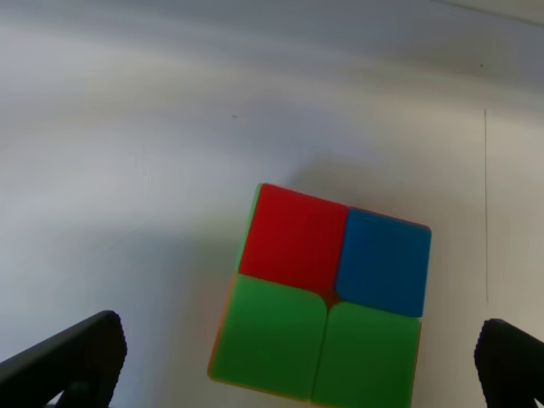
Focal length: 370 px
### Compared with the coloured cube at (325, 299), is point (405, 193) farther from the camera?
yes

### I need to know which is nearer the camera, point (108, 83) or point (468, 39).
point (108, 83)

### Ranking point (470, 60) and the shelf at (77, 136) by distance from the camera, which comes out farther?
point (470, 60)

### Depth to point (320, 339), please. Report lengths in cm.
9.4

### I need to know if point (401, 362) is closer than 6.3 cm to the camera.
no

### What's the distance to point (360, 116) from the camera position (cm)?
17.0

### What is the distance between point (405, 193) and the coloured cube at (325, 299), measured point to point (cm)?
8.4

